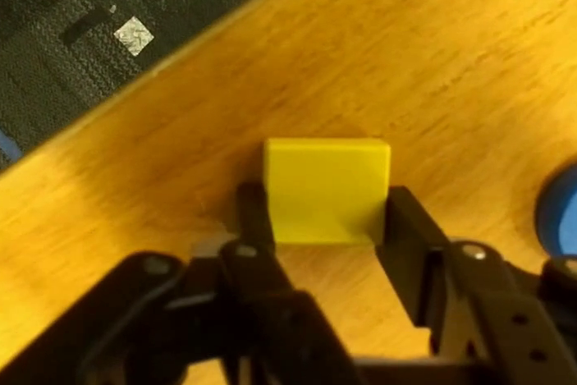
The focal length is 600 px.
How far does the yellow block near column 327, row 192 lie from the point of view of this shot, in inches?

6.1 in

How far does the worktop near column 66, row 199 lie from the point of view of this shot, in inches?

6.5 in

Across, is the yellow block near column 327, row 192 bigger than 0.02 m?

yes

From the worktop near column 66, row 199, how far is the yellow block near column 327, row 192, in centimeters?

7.1 cm

